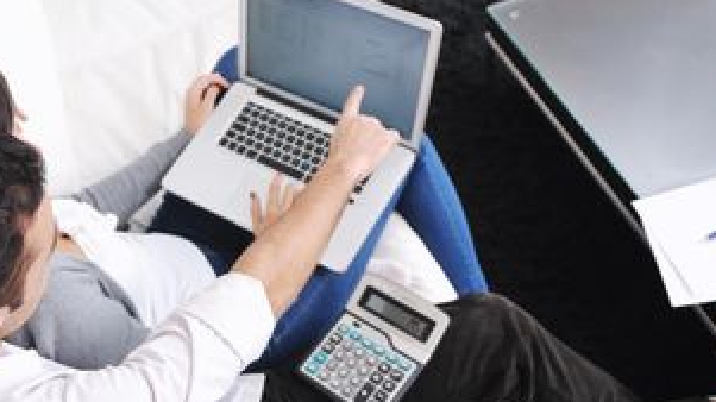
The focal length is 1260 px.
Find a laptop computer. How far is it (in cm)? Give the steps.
Location: (310, 101)
Opposite edges: (220, 215), (384, 5)
Apparent span = √((384 - 220)² + (215 - 5)²) = 266 px
Physical span ≈ 45.2 cm
Distance from the camera = focal length · physical span / apparent span = 1260 · 45.2 / 266 = 214.1 cm
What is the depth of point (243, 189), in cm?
217.8
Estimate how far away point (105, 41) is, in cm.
255.8
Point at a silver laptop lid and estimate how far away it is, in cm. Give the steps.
Location: (336, 48)
Opposite edges: (241, 8), (429, 86)
Apparent span = √((429 - 241)² + (86 - 8)²) = 204 px
Physical span ≈ 33.5 cm
Distance from the camera = focal length · physical span / apparent span = 1260 · 33.5 / 204 = 206.9 cm
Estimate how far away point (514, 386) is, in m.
2.02
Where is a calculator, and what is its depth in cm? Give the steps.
Location: (377, 348)
Opposite edges: (334, 398), (419, 298)
Apparent span = √((419 - 334)² + (398 - 298)²) = 131 px
Physical span ≈ 20.9 cm
Distance from the camera = focal length · physical span / apparent span = 1260 · 20.9 / 131 = 201.0 cm
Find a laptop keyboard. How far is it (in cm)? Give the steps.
Location: (279, 141)
Opposite edges: (231, 124), (365, 181)
Apparent span = √((365 - 231)² + (181 - 124)²) = 146 px
Physical span ≈ 25.3 cm
Distance from the camera = focal length · physical span / apparent span = 1260 · 25.3 / 146 = 218.3 cm
